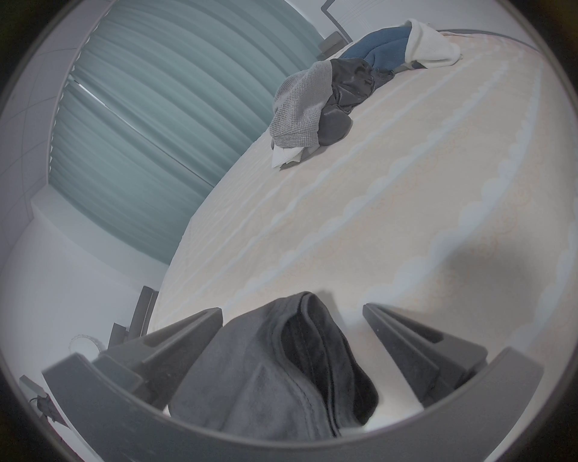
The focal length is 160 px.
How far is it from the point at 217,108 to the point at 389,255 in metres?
1.547

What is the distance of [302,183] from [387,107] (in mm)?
186

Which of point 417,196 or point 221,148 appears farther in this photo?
point 221,148

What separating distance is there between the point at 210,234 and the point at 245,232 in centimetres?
23.8

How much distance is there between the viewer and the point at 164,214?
5.020 ft

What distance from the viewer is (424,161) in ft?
0.338

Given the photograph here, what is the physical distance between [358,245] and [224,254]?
0.254m

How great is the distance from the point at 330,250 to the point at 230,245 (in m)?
0.218

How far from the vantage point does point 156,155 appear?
1118mm

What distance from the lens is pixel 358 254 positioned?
0.113 meters

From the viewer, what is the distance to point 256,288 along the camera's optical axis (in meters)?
0.174

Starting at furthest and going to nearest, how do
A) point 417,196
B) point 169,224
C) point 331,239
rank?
1. point 169,224
2. point 331,239
3. point 417,196

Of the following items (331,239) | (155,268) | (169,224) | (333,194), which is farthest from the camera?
(155,268)

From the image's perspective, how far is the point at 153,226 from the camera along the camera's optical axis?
1.590 meters

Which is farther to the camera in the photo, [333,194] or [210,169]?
[210,169]

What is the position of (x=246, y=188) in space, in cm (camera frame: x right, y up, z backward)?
(-12.0, 12.0, -42.2)

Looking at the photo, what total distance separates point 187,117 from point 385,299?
1.660 m

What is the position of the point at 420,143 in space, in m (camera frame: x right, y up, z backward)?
(0.130, 0.087, -0.113)

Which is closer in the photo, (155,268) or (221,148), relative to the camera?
(221,148)

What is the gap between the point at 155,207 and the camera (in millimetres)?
1441

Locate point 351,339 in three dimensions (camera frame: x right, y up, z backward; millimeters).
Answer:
(40, -68, -83)

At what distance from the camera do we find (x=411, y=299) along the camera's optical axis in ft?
0.239

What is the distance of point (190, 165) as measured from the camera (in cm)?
127.8
